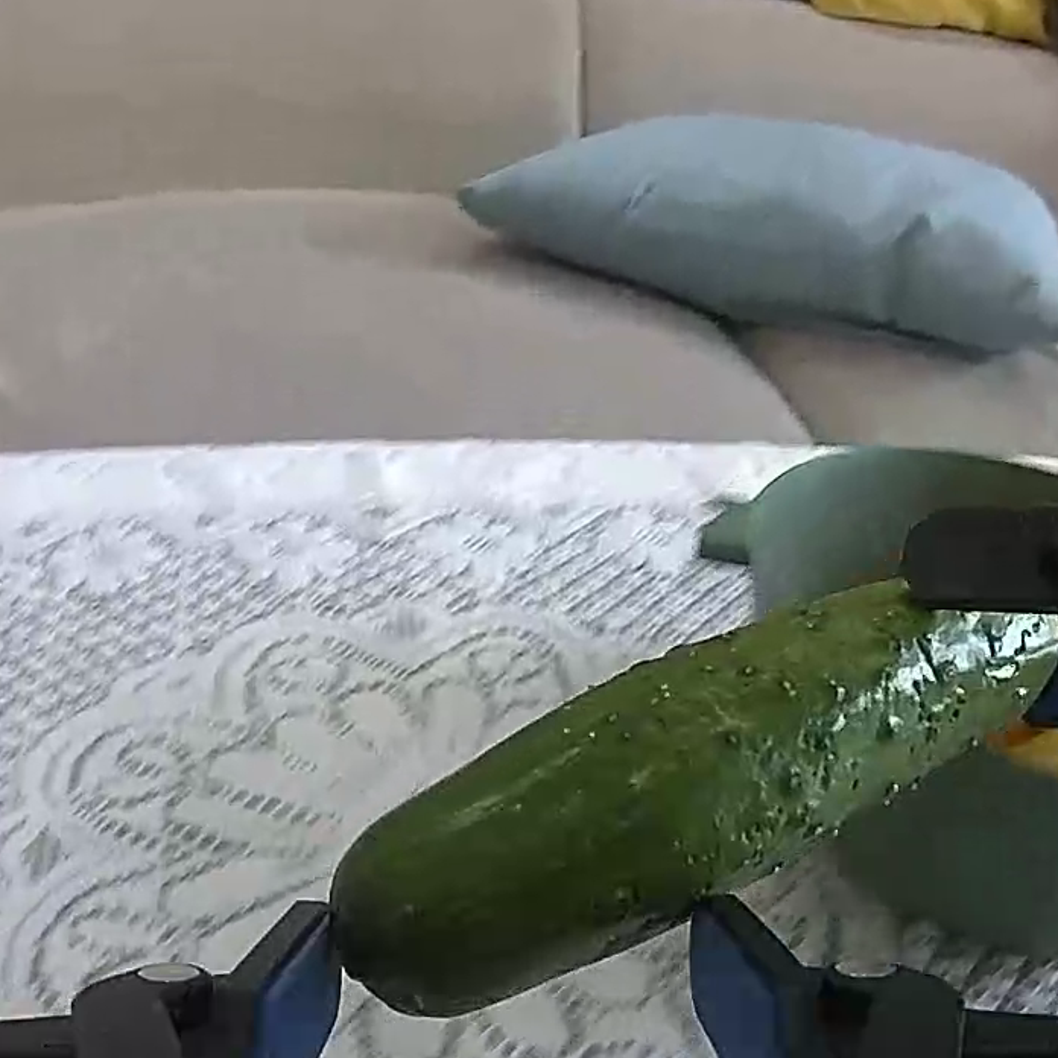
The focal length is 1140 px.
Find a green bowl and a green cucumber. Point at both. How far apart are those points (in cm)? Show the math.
Green bowl: pixel (1023, 882), depth: about 25.5 cm
Green cucumber: pixel (706, 779), depth: about 14.6 cm
Difference in the image plane: about 10.5 cm
Depth difference = 25.5 - 14.6 = 10.9 cm
Total distance = sqrt(difference in the image plane^2 + depth difference^2) = sqrt(10.5^2 + 10.9^2) = 15.1 cm
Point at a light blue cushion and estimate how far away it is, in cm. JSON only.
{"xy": [797, 231], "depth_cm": 73.9}
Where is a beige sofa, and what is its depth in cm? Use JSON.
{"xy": [216, 306], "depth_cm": 69.2}
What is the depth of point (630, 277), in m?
0.800
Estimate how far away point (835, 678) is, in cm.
15.9
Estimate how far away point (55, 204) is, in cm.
108.2
